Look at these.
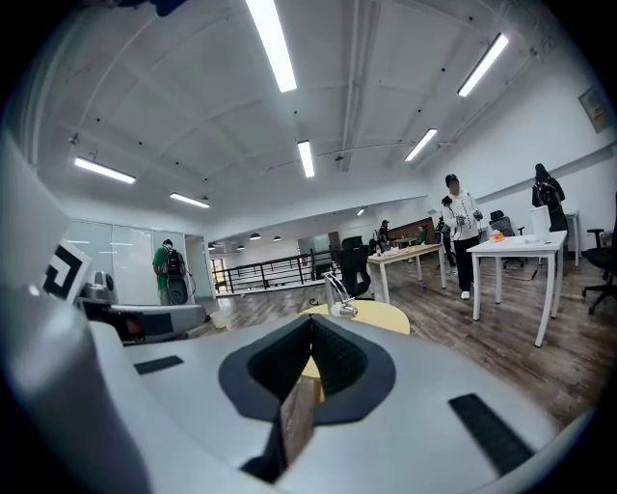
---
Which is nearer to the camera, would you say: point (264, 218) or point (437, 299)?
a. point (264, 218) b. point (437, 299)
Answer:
b. point (437, 299)
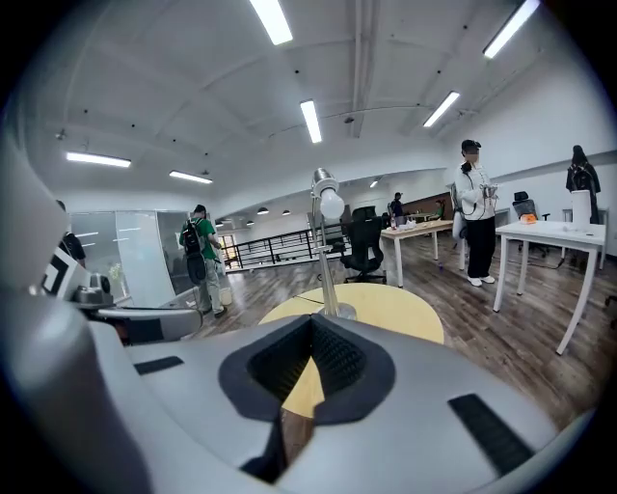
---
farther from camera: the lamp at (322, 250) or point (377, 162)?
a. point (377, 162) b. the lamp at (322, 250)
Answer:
a. point (377, 162)
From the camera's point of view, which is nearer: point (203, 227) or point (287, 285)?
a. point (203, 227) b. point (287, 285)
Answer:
a. point (203, 227)
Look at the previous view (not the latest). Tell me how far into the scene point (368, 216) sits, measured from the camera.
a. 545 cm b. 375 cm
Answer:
a. 545 cm
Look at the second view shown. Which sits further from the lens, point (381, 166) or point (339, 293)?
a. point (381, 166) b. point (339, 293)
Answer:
a. point (381, 166)
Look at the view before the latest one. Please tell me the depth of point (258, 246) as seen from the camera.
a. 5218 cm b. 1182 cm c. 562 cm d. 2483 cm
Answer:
c. 562 cm
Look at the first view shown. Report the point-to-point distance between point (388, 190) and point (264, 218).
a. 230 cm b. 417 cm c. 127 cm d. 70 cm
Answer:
b. 417 cm
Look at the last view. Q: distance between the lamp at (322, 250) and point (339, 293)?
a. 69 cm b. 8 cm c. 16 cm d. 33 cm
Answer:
d. 33 cm
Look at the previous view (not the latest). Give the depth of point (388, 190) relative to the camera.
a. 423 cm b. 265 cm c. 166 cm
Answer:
a. 423 cm
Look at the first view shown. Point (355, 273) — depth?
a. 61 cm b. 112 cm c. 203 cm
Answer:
c. 203 cm
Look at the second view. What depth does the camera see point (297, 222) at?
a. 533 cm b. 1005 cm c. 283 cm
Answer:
a. 533 cm
